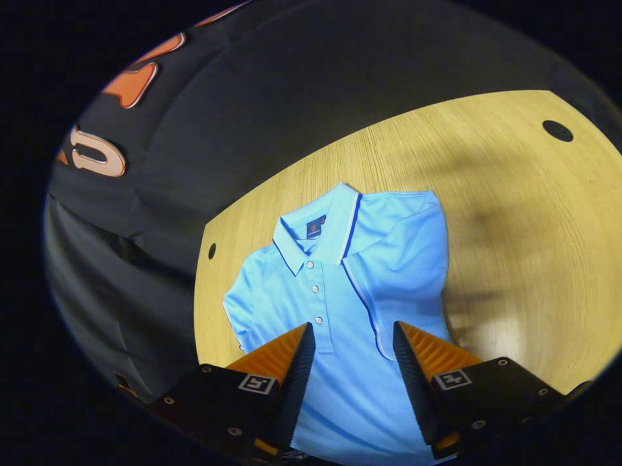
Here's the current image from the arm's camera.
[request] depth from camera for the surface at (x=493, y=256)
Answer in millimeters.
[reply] 137
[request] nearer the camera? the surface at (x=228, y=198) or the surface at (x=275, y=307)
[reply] surface at (x=275, y=307)
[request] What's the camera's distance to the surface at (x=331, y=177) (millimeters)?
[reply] 325
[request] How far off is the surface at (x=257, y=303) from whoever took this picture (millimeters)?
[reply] 318
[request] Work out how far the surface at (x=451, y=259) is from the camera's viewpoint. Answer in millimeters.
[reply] 166
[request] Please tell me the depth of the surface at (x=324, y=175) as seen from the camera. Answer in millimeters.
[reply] 338
